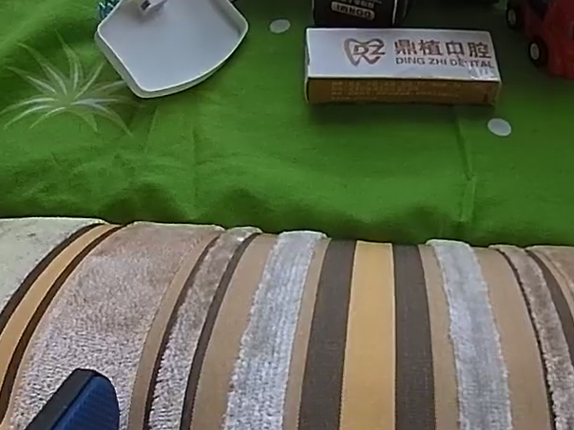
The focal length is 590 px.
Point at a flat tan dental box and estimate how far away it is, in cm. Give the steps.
Location: (403, 65)
Endpoints: (305, 66), (498, 67)
Size in the image = √((498 - 305)² + (67 - 66)²) = 193 px
Physical size ≈ 7.8 cm
Distance = focal length · physical size / size in the image = 590 · 7.8 / 193 = 23.8 cm
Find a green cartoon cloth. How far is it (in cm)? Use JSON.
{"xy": [277, 160], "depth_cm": 21.6}
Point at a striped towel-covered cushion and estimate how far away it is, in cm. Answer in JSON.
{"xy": [373, 407], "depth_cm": 11.3}
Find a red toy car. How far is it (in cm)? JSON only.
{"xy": [567, 32], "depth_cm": 23.7}
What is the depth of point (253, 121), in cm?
22.8
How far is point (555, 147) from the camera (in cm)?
23.0
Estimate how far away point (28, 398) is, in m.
0.108
